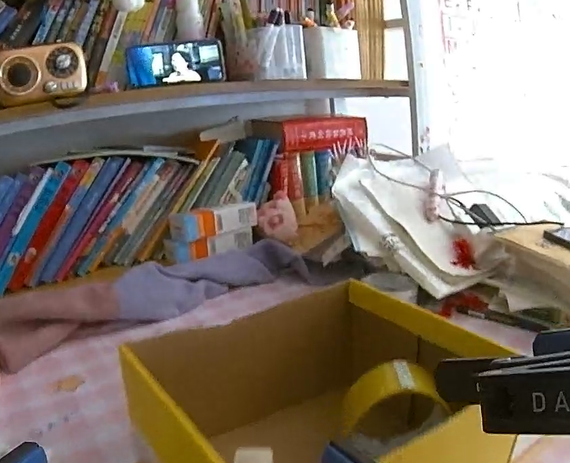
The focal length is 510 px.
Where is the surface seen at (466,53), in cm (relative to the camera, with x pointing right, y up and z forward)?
(60.5, 59.3, 151.9)

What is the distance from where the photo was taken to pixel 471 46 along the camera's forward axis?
1.531 m

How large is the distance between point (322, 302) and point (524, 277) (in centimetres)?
38.1

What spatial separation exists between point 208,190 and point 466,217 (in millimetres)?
443

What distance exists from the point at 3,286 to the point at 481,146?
1481 millimetres

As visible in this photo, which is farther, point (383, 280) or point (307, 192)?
point (307, 192)

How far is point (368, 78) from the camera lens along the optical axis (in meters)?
1.011

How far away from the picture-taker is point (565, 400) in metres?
0.153

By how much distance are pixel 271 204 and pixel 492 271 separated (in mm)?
399

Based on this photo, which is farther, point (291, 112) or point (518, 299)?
point (291, 112)

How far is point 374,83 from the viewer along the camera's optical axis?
96.2 centimetres

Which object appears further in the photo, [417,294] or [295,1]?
[295,1]

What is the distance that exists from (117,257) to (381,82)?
60.6 cm

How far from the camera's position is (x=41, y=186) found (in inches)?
28.84

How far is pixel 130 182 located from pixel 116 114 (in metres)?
0.124

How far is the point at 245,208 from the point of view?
0.875 metres

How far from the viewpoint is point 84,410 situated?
47.9 cm

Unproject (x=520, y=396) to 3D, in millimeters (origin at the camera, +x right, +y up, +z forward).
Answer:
(89, -55, 165)

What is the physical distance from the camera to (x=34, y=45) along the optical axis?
0.651 meters

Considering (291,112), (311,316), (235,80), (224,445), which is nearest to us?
(224,445)

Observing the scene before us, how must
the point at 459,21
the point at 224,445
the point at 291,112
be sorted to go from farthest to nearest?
the point at 459,21 → the point at 291,112 → the point at 224,445

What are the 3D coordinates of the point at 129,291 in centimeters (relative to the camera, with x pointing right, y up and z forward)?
(-21.5, -8.2, 68.1)

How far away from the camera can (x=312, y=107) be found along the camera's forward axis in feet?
4.025
